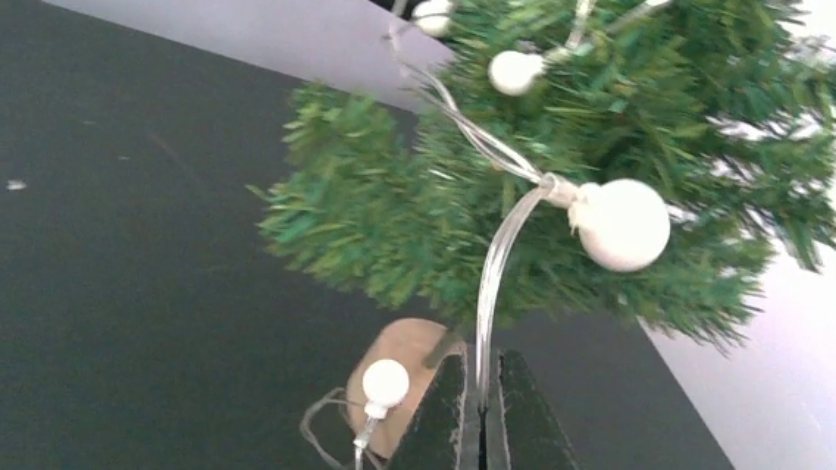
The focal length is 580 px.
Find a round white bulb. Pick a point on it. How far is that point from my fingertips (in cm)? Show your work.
Where the fingertips would meet: at (480, 384), depth ≈ 9.6 cm
Round white bulb: at (514, 71), depth ≈ 20.5 cm
Forward = object depth − fingertip depth = 20.5 − 9.6 = 10.9 cm
Right of the fingertips ≈ 1.5 cm
Down from the fingertips ≈ -7.3 cm
Total distance = √(forward² + right² + down²) = √(10.9² + 1.5² + (-7.3)²) = 13.2 cm
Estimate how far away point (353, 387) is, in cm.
38.4
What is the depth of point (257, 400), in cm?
35.0
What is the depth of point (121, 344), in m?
0.331
